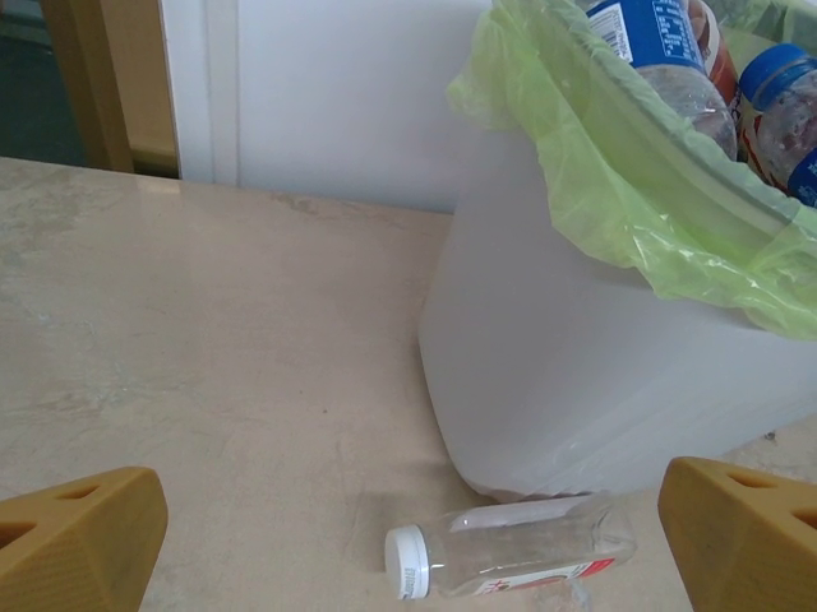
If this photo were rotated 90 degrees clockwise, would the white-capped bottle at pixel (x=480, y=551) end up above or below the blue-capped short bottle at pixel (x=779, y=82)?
Above
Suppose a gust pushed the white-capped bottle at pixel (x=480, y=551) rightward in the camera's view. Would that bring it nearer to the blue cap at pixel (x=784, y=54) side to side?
Yes
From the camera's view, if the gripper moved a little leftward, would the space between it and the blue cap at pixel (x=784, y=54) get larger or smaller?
Larger
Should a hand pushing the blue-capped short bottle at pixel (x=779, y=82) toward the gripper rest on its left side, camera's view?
No
